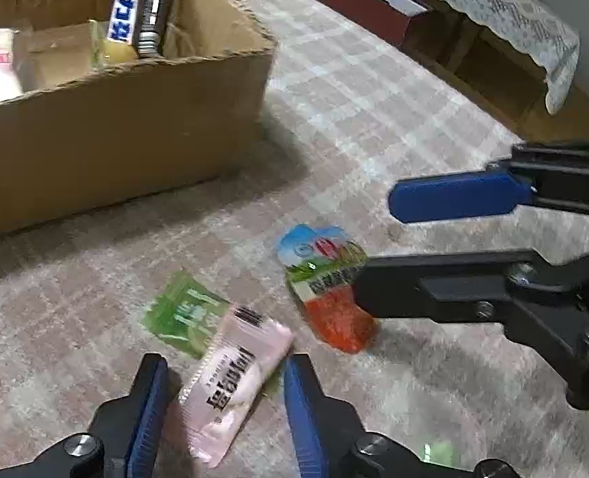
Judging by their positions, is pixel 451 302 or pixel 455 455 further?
pixel 455 455

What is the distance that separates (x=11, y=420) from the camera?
0.095 m

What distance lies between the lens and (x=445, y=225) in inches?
8.08

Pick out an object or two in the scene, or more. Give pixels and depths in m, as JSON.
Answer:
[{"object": "pink packet", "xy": [235, 381], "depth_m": 0.121}]

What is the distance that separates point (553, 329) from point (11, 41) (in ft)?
0.770

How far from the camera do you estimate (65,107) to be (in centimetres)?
10.1

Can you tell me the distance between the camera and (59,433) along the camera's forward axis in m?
0.099

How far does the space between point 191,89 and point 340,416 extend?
105mm

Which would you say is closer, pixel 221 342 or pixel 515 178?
pixel 221 342

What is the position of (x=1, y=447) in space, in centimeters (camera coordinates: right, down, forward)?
(-8.3, 6.1, 8.8)

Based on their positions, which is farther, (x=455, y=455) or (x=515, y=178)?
(x=515, y=178)

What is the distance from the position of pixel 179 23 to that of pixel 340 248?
0.468 feet

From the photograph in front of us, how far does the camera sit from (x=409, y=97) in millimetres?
288

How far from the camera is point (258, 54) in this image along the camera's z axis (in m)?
0.132

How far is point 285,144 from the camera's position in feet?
0.685

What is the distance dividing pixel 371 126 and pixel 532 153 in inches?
4.14

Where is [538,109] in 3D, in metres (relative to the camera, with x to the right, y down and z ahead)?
(0.845, -0.439, 1.206)

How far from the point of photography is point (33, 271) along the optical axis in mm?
126
